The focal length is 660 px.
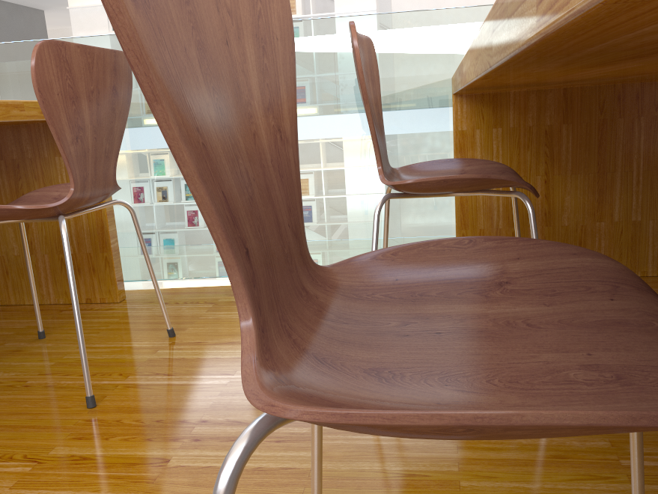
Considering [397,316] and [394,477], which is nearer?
[397,316]

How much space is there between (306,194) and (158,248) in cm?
51

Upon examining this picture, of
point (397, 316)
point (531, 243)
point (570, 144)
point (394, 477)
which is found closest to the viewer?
point (397, 316)

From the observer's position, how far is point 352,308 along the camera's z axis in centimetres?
55

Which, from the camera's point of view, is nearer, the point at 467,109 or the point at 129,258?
the point at 467,109

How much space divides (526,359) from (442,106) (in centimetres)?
164

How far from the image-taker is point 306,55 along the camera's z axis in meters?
1.98

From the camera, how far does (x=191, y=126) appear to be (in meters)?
0.34

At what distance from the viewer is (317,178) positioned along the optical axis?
6.73 ft

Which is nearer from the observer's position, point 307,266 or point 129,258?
point 307,266

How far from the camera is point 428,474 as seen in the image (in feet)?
3.19

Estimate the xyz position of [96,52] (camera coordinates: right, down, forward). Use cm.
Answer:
(-47, -39, 135)

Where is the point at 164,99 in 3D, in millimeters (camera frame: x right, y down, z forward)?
(-77, -69, 313)

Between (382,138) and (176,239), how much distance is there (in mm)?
924

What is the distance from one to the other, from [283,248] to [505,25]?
0.71 ft

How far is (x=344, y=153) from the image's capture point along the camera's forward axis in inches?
79.9

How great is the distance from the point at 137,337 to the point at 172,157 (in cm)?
63

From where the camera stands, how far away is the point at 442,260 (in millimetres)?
633

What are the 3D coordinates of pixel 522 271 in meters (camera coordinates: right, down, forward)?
(0.18, 0.02, 0.60)

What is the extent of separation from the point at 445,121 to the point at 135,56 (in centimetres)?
177

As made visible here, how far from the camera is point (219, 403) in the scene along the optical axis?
1269mm

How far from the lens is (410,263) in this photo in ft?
2.07

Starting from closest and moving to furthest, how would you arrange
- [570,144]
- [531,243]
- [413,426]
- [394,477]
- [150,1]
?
[413,426]
[150,1]
[531,243]
[394,477]
[570,144]
